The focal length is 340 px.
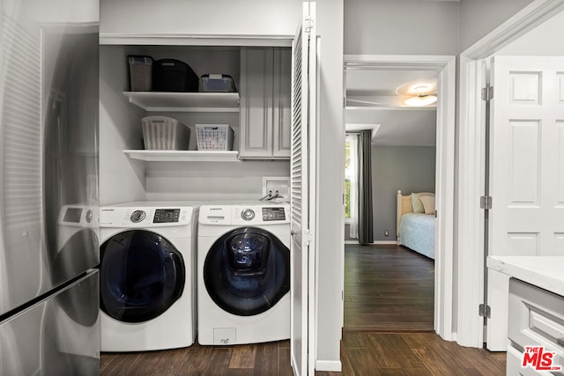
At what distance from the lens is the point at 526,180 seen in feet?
7.16

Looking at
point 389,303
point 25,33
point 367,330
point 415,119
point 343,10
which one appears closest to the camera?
point 25,33

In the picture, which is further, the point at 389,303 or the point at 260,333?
the point at 389,303

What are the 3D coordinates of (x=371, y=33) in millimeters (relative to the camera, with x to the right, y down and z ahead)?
(607, -1047, 2281)

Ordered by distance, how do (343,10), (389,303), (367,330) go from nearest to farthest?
(343,10) → (367,330) → (389,303)

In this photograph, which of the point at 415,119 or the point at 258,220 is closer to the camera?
the point at 258,220

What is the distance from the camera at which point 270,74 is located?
266cm

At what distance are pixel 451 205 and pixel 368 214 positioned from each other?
3.84 metres

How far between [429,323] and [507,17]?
217 cm

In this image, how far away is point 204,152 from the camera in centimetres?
260

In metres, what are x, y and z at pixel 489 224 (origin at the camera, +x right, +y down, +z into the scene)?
(1.38, 0.25, 2.23)

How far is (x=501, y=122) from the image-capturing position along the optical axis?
2.18 m

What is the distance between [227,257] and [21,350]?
1613mm

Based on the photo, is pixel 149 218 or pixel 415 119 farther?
pixel 415 119

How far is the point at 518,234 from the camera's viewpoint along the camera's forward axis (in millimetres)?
2197

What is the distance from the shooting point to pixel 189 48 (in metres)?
2.94

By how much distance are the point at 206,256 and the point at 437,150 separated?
179 centimetres

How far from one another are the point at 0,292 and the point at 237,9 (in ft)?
6.18

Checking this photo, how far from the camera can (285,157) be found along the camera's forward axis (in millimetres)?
2699

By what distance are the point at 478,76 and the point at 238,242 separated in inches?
76.7

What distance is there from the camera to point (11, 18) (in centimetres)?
61

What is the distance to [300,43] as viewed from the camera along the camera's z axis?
5.71 ft

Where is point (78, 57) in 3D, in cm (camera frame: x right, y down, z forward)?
(-49, -31, 81)
